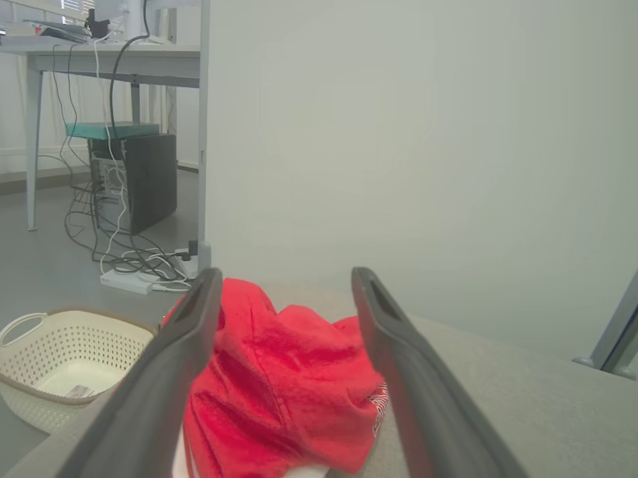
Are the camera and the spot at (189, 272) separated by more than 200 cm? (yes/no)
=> no
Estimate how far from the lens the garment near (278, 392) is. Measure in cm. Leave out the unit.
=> 18.4
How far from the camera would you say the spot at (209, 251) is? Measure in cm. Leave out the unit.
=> 95.5
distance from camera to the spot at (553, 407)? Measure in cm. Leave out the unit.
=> 32.5
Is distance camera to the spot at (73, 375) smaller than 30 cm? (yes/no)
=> no
